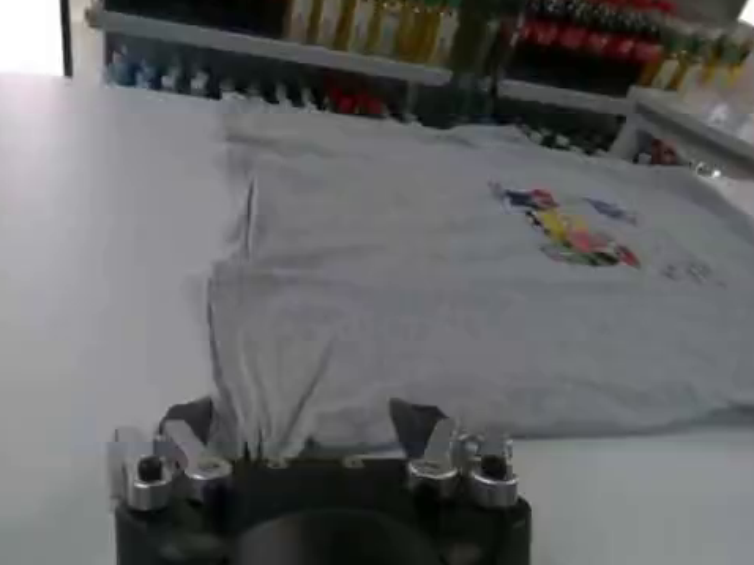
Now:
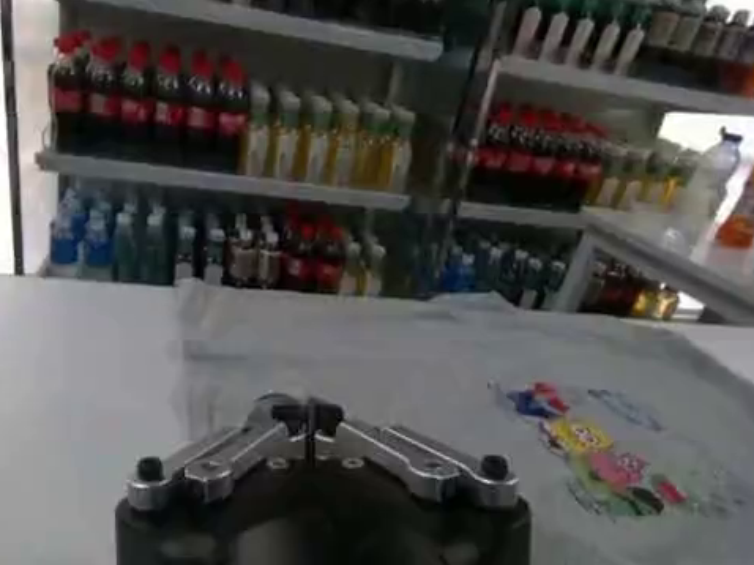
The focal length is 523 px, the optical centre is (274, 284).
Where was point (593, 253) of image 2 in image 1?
[636, 135]
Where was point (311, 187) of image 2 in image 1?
[353, 56]
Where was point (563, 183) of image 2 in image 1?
[618, 63]
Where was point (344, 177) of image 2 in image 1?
[387, 48]
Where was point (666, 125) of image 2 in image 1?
[750, 6]
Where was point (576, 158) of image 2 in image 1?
[635, 36]
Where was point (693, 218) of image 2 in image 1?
[748, 97]
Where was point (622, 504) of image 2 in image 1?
[583, 259]
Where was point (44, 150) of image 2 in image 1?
[93, 7]
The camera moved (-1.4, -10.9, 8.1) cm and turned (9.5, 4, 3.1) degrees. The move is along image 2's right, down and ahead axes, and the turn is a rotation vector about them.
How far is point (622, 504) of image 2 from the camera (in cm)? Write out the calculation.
Match in image 1: (583, 259)
Lens distortion: small
Without the rotation = (583, 259) rotated by (-9.5, -4, -3.1) degrees = (537, 330)
Disparity in y = 330 − 504 = -174 px
Pixels from centre = 330 − 284 = 46 px
Depth = (focal length × move down − pixels from centre × move ahead) / disparity = (523 × (-10.9) − 46 × 8.1) / (-174) = (-5700.7 − 372.6) / (-174) = -6073.3 / (-174) = 34.9 cm
